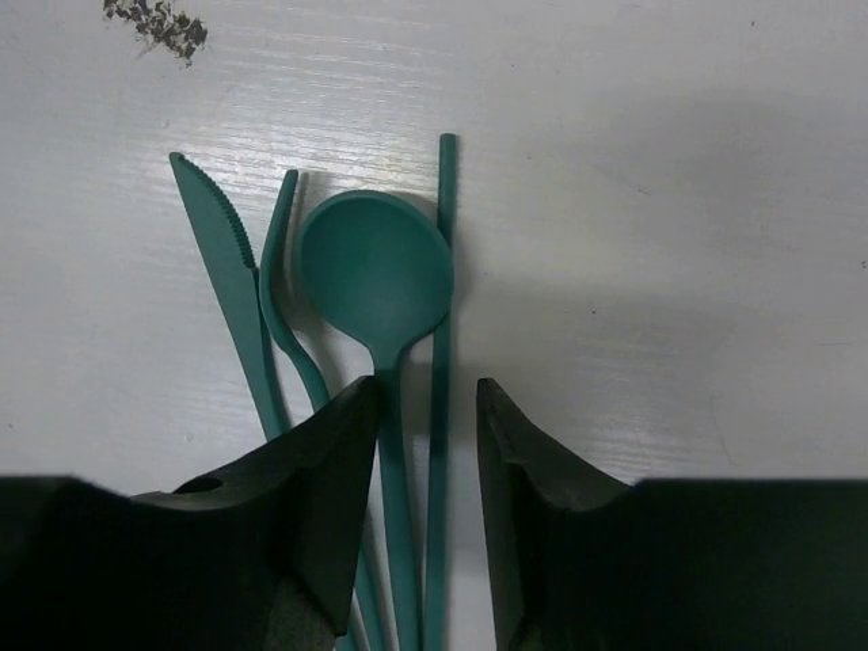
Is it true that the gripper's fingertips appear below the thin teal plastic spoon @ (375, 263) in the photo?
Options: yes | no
yes
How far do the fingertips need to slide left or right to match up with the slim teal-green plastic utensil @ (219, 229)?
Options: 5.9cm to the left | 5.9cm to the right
5.9cm to the left
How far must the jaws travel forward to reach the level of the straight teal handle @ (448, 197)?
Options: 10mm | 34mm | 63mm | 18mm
34mm
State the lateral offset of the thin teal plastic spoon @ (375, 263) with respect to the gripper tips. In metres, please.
0.013m to the left.
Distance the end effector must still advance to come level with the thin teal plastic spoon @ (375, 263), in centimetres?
2.0cm.
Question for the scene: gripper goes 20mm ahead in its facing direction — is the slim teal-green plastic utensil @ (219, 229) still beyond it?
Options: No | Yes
Yes
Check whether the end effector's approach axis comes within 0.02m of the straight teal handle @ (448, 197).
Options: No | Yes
No
